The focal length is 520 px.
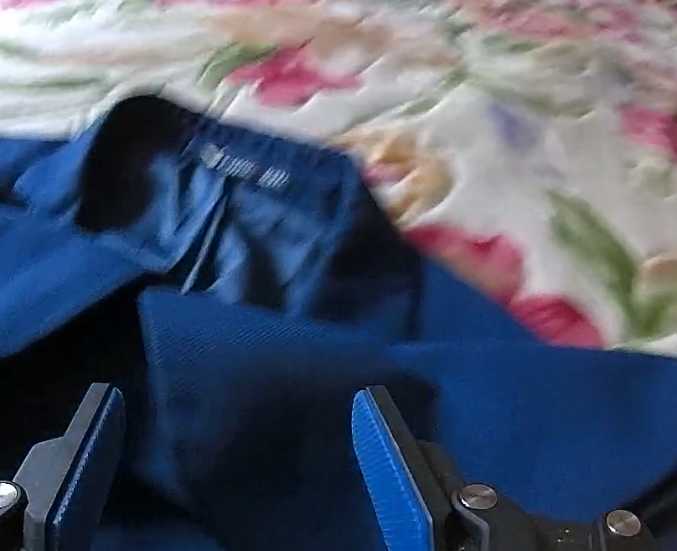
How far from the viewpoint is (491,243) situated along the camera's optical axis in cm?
25.4

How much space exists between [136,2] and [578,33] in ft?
1.909

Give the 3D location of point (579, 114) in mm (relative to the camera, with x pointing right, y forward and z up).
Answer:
(212, 396, 132)

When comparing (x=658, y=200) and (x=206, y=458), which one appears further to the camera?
(x=658, y=200)

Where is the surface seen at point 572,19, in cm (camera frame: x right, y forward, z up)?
(38.6, 68.2, 38.6)

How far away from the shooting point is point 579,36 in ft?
2.004

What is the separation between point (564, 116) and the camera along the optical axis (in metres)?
0.384

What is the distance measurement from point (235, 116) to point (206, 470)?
0.216 m

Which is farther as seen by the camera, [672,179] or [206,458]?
[672,179]

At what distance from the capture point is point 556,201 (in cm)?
29.0

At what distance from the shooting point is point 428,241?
0.249 metres

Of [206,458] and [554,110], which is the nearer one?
[206,458]

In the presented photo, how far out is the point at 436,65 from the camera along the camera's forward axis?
400 millimetres

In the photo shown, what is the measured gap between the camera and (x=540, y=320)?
22.8 centimetres

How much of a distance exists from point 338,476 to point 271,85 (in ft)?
0.855

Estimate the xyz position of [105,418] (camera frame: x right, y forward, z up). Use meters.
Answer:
(-0.044, 0.091, -0.028)

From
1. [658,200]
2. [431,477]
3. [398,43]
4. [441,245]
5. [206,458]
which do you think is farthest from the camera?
[398,43]

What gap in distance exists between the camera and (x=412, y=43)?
0.429 m

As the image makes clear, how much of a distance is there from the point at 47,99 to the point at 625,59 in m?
0.680

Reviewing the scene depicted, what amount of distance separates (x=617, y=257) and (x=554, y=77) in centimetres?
26.5

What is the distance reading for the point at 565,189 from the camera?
11.89 inches

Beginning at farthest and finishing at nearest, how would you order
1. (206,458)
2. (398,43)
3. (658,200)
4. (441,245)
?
(398,43) > (658,200) > (441,245) > (206,458)

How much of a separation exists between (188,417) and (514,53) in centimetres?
49.3
